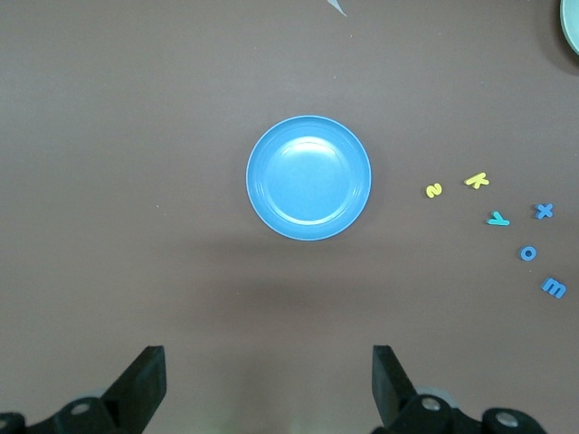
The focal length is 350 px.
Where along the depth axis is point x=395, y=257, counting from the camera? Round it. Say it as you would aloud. Sixty centimetres
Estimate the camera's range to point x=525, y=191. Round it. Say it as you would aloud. Fifty-seven centimetres
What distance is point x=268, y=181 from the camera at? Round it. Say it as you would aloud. Fifty-seven centimetres
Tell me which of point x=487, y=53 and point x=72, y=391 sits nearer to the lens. Point x=487, y=53
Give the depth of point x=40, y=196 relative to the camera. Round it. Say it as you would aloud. Fifty-nine centimetres
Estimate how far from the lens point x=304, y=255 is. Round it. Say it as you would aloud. Sixty centimetres
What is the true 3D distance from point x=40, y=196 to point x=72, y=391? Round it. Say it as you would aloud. Thirty-seven centimetres
